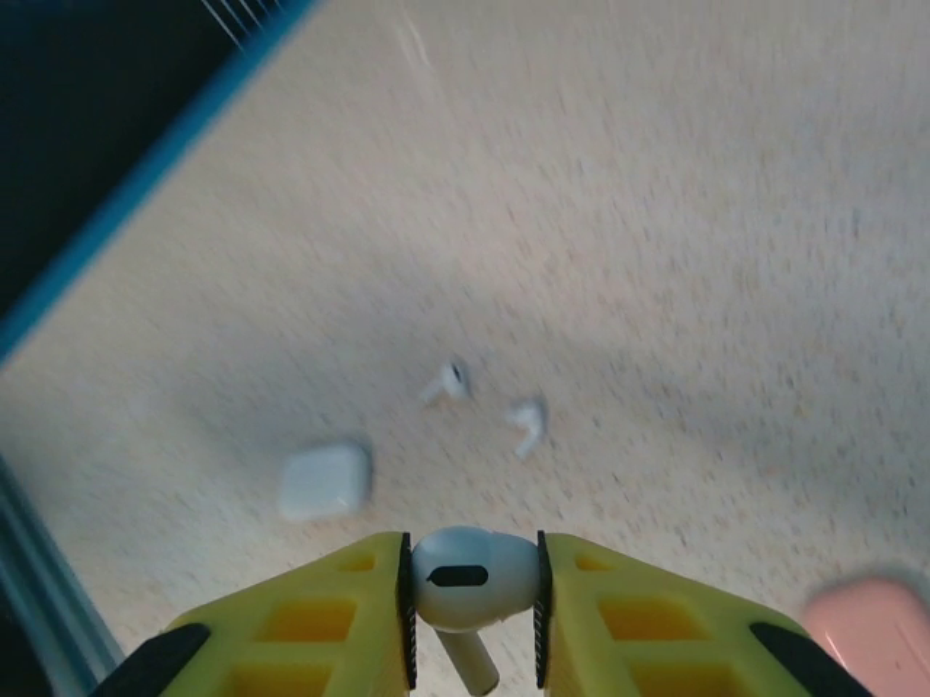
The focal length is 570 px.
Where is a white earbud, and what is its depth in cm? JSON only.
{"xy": [528, 414], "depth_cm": 32.3}
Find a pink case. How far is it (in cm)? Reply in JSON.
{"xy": [869, 623], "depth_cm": 21.5}
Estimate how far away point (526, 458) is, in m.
0.317
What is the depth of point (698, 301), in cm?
32.0
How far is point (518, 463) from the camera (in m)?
0.317
